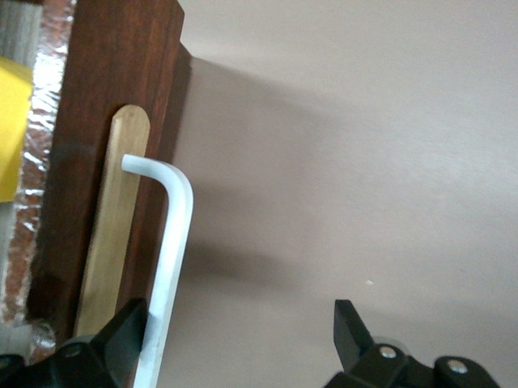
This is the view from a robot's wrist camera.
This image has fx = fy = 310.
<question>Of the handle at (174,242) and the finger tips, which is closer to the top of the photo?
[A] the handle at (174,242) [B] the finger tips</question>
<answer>[A] the handle at (174,242)</answer>
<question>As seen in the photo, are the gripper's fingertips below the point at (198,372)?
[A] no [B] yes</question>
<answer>[A] no</answer>
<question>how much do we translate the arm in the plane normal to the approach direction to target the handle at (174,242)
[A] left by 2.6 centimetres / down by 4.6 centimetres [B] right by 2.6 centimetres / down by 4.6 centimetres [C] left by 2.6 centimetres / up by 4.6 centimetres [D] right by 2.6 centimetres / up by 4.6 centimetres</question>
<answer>[C] left by 2.6 centimetres / up by 4.6 centimetres</answer>
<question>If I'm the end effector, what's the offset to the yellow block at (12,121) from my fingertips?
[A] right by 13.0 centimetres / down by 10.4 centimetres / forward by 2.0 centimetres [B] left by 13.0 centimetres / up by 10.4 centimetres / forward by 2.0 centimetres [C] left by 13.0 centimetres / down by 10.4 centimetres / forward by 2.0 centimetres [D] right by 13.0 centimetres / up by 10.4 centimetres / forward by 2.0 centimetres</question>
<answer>[B] left by 13.0 centimetres / up by 10.4 centimetres / forward by 2.0 centimetres</answer>
